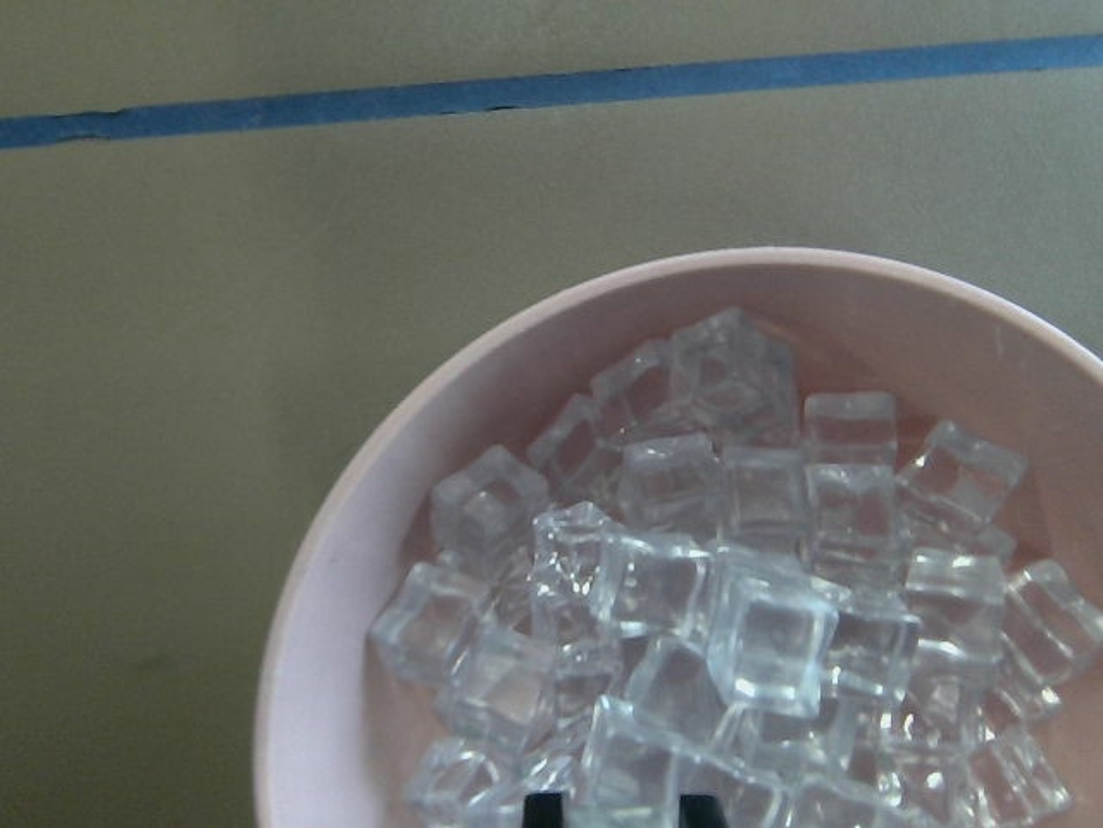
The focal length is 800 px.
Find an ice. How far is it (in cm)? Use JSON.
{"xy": [423, 630], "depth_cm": 20.0}
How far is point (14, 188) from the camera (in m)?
0.254
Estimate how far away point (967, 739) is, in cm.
19.3
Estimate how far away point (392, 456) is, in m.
0.160
